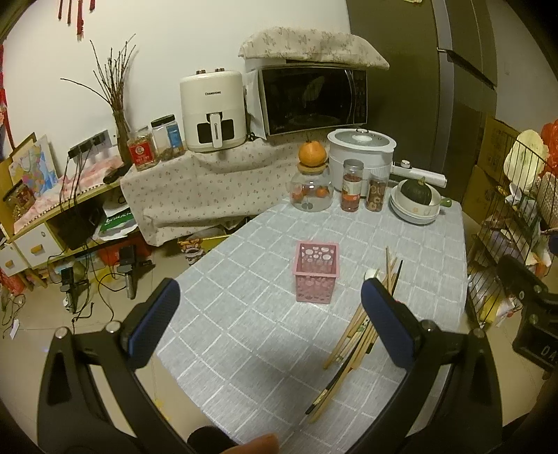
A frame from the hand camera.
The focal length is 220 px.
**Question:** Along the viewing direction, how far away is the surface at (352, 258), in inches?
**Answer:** 18.4 in

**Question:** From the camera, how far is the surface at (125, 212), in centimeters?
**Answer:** 75.1 cm

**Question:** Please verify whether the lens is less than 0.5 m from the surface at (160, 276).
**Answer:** no

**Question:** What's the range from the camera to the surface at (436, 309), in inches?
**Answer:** 12.4 in

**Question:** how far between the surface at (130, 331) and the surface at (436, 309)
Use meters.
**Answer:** 0.494 m

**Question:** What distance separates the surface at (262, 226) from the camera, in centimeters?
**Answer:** 59.3 cm

